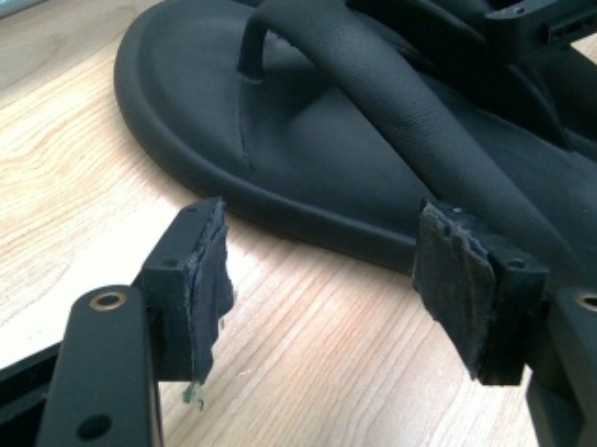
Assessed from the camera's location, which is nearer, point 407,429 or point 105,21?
point 407,429

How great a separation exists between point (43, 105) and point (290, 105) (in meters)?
0.106

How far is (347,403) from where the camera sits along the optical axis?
150 mm

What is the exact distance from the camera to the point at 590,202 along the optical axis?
7.87 inches

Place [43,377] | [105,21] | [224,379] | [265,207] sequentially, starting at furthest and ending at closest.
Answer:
1. [105,21]
2. [265,207]
3. [224,379]
4. [43,377]

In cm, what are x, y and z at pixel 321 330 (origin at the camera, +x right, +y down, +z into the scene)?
(0.9, 4.2, 16.0)

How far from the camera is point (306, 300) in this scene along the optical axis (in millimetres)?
163

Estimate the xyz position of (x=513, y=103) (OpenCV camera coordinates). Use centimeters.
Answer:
(10.7, -6.0, 20.6)

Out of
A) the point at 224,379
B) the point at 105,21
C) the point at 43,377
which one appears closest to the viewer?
the point at 43,377

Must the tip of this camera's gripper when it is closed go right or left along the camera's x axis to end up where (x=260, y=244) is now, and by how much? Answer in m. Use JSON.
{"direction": "left", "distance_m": 0.021}

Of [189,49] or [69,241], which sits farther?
[189,49]

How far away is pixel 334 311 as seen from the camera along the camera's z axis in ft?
0.540

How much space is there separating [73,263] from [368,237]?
11.3cm

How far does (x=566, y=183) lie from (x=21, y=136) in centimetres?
24.7

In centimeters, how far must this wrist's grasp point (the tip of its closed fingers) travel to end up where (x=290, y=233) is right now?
5.7

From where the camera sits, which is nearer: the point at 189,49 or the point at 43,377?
the point at 43,377

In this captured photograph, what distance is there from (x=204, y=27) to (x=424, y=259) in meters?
0.158

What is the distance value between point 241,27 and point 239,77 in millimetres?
34

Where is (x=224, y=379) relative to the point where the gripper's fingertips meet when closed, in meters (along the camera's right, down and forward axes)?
(-0.031, 0.047, 0.027)

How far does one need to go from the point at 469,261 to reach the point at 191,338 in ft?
0.185

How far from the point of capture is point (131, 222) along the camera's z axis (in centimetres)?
15.6

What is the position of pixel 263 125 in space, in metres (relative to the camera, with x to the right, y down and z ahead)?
(-0.015, -0.042, 0.175)

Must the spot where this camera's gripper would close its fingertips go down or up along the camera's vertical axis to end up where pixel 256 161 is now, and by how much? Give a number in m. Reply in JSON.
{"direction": "up", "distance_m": 0.033}

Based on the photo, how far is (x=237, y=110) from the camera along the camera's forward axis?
0.175 m

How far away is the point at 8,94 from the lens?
0.165 metres

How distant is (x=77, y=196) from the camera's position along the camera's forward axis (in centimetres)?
15.4

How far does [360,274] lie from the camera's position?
0.176m
